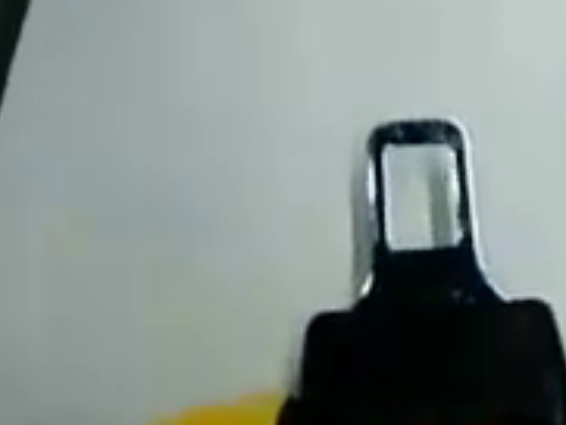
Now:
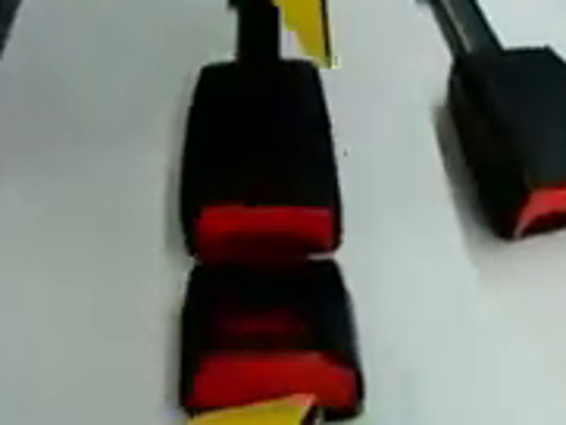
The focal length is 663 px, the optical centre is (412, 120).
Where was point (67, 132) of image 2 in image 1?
out of view
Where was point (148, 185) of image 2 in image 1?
out of view
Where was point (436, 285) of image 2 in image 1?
out of view
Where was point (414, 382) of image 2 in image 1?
out of view
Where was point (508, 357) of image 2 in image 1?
out of view
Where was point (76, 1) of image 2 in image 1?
out of view
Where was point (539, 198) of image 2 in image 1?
out of view
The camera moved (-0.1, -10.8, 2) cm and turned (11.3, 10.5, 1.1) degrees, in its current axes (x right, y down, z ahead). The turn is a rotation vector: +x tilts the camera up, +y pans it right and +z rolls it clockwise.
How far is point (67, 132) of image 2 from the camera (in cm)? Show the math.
Match in image 1: out of view, so can't triangulate
Estimated depth: about 23.5 cm
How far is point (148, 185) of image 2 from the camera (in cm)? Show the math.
Match in image 1: out of view, so can't triangulate
Estimated depth: about 22.5 cm
